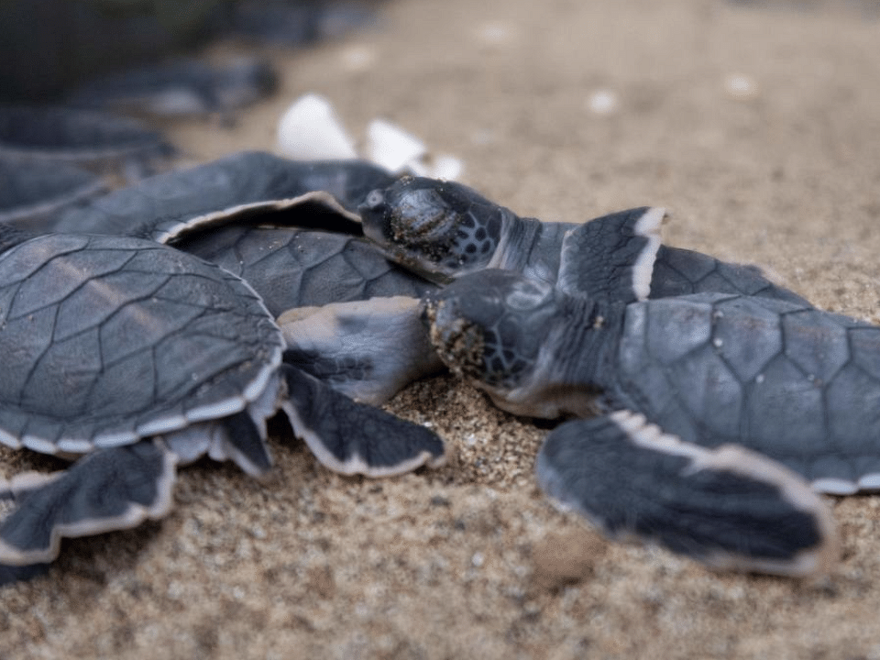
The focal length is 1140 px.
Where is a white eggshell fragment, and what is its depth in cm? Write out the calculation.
Location: (313, 132)
Endpoints: (280, 119), (356, 151)
Span in the image = √((356 - 280)² + (151 - 119)²) = 82 px
Actual span ≈ 1.4 cm
Depth = focal length · actual span / span in the image = 1140 · 1.4 / 82 = 19.5 cm
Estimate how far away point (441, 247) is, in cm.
13.8
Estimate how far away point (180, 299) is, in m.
0.122
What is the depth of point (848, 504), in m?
0.114
